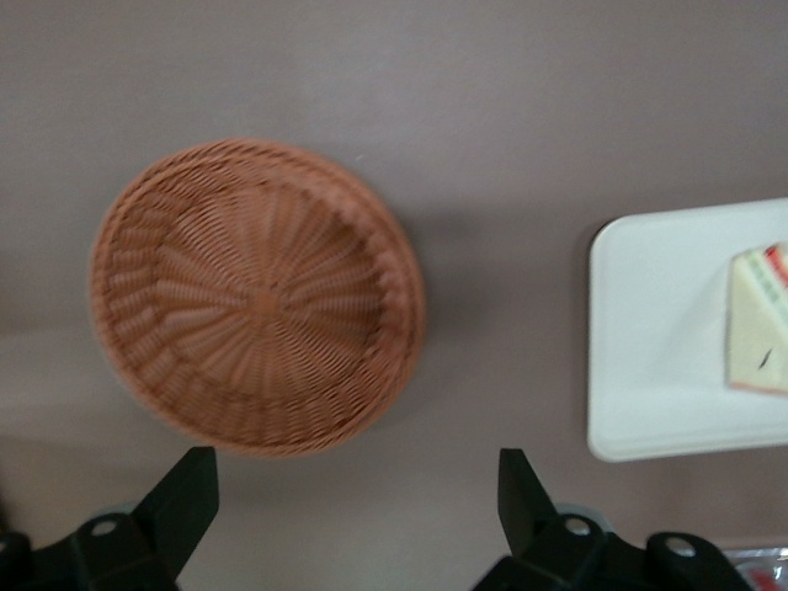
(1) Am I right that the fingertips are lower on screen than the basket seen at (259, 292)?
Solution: yes
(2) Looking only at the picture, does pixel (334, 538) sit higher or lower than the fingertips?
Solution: lower
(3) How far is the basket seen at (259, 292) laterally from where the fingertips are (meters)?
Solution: 0.118 m to the left
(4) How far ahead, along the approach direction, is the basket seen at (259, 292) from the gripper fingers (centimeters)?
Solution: about 29.8 cm
